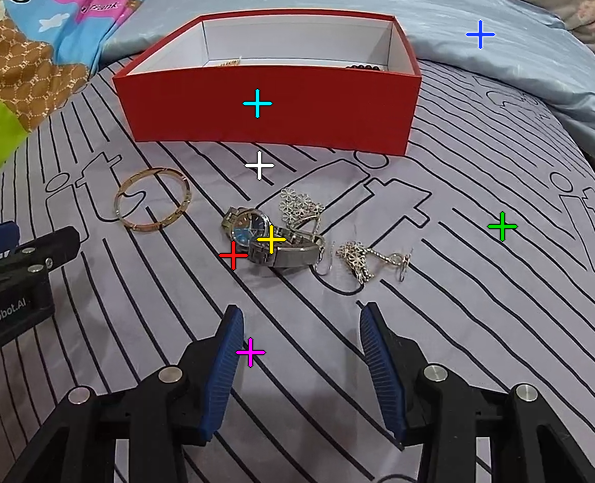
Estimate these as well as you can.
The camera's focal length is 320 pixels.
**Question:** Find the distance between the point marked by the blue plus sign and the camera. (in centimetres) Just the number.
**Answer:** 37.3

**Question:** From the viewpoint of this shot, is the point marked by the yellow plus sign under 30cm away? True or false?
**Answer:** True.

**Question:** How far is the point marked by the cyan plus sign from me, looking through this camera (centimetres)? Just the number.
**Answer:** 20.3

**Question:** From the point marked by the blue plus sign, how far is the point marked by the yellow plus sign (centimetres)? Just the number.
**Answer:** 50.0

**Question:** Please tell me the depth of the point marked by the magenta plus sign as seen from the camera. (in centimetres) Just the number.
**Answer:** 14.3

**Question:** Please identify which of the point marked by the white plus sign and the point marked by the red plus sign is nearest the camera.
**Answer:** point marked by the red plus sign

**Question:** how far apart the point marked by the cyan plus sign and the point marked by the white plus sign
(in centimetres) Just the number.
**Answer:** 4.4

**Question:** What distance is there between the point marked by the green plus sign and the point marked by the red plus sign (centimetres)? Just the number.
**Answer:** 17.1

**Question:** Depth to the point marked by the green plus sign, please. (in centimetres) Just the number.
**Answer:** 17.8

